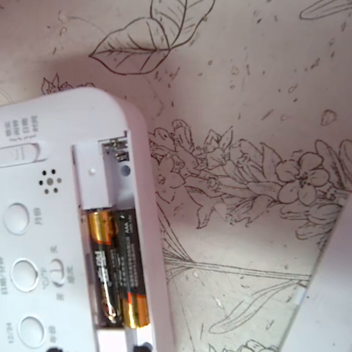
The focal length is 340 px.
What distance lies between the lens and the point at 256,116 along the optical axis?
6.66 inches

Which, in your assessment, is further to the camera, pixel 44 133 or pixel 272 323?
pixel 272 323

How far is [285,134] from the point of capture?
0.553 ft

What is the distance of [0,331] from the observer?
0.136 m

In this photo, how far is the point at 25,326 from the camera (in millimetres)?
135

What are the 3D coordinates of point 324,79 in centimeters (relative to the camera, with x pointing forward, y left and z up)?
(16.6, -6.1, 3.9)

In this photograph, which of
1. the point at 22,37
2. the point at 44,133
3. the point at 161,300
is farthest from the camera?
the point at 22,37

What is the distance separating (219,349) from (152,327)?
2.11 inches

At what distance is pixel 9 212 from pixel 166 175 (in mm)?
78

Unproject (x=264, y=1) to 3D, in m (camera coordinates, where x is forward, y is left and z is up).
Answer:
(0.166, -0.037, 0.073)

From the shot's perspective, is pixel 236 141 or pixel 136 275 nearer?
pixel 136 275

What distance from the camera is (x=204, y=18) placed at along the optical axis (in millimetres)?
168

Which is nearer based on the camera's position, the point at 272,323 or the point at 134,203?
the point at 134,203

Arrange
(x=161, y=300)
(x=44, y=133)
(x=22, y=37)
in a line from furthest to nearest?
1. (x=22, y=37)
2. (x=161, y=300)
3. (x=44, y=133)

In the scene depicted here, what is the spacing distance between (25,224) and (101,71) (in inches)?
3.32

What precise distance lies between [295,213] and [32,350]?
129 millimetres

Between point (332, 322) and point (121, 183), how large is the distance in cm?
10.9

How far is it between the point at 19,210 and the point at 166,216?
7.3 centimetres

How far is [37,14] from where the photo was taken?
0.570ft

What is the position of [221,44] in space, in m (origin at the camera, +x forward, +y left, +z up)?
(0.168, -0.019, 0.057)

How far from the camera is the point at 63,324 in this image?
5.27 inches

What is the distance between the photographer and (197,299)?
6.92 inches

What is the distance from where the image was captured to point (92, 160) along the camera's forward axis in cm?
13.0
